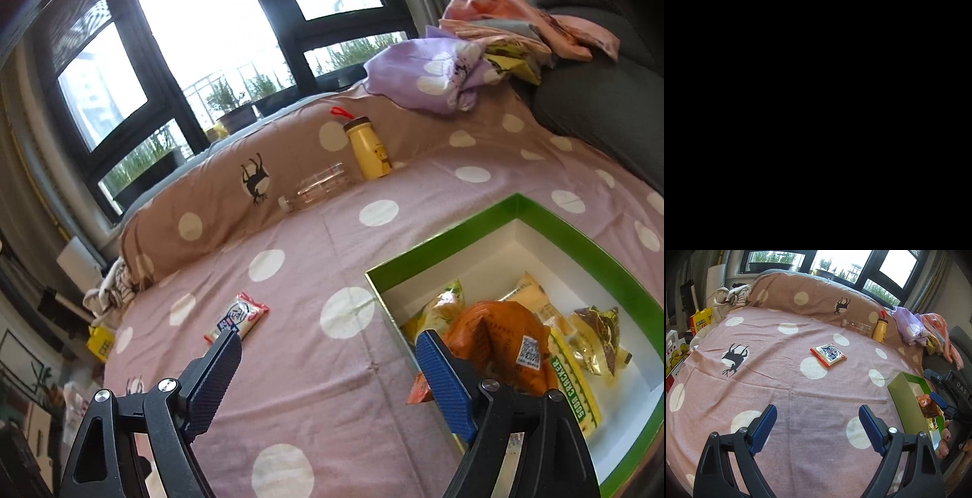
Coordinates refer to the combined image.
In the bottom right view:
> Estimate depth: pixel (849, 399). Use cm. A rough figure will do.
25 cm
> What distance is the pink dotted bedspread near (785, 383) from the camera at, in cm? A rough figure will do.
23 cm
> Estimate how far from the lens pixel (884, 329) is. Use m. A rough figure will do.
0.54 m
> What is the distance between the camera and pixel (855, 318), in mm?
539 mm
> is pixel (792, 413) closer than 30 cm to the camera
Yep
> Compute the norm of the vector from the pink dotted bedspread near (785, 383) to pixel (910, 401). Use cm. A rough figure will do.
31 cm
